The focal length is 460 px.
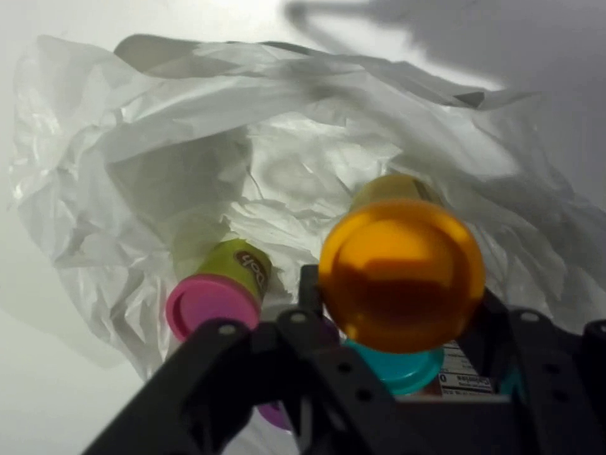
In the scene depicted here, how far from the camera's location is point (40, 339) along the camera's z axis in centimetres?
34.4

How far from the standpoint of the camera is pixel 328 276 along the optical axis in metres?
0.14

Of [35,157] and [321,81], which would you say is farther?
[35,157]

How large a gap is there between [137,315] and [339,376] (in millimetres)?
168

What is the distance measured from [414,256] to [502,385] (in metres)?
0.04

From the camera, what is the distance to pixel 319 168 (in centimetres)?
24.7

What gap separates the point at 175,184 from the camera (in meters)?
0.23

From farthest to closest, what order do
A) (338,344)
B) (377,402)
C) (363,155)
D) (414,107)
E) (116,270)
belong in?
(363,155), (116,270), (414,107), (338,344), (377,402)

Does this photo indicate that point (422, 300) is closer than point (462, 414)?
No

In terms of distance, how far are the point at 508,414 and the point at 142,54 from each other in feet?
0.76

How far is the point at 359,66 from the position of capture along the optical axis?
0.22 m

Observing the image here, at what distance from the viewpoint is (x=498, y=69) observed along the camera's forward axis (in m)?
0.22

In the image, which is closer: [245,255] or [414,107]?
[414,107]

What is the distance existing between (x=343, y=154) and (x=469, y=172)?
2.71 inches

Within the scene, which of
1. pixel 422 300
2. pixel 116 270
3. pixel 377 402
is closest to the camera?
pixel 377 402

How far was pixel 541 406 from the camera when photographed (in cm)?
8.4

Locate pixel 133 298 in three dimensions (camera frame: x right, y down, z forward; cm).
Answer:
(-8.4, 3.5, 22.9)

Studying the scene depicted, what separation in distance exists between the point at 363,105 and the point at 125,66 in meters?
0.10

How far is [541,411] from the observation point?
0.08 meters

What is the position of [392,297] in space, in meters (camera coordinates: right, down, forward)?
(0.028, 0.022, 0.143)

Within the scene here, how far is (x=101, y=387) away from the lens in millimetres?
359

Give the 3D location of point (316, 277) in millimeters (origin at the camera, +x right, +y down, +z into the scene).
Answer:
(4, 16, 152)

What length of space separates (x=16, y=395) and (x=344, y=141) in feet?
1.12
